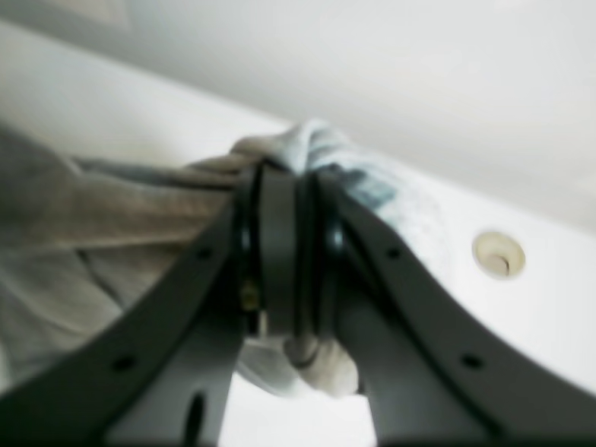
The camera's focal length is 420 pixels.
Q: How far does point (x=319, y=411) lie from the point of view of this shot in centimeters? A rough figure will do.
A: 42 cm
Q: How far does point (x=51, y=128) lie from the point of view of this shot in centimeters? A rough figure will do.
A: 55 cm
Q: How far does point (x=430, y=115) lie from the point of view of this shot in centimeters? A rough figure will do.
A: 53 cm
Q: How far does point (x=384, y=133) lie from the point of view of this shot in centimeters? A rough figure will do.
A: 58 cm
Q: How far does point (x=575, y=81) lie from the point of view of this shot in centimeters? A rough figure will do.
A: 44 cm
